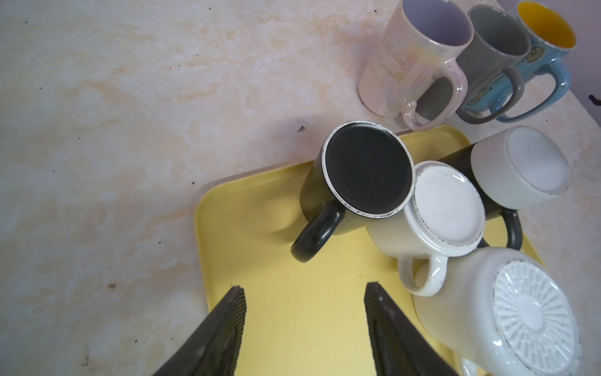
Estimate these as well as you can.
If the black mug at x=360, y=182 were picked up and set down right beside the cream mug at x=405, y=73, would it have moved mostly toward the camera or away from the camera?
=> away from the camera
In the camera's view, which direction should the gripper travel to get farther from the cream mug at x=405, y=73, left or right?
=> left
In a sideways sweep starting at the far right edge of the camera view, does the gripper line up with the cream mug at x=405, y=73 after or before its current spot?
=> before
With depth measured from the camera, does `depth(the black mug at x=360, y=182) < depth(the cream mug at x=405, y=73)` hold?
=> yes
